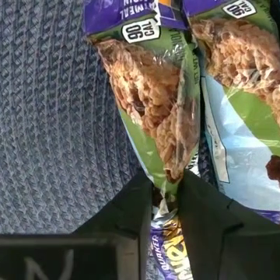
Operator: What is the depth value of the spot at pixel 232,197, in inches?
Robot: around 3.8 inches
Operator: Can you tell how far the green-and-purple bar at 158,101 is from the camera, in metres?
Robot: around 0.084 metres
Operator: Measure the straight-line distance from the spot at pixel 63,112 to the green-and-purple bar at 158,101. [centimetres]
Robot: around 4.3 centimetres
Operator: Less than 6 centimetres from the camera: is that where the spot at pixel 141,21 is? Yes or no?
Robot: no
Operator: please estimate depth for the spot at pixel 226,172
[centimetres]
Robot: around 9.4 centimetres
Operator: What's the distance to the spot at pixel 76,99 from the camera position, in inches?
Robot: around 4.1 inches
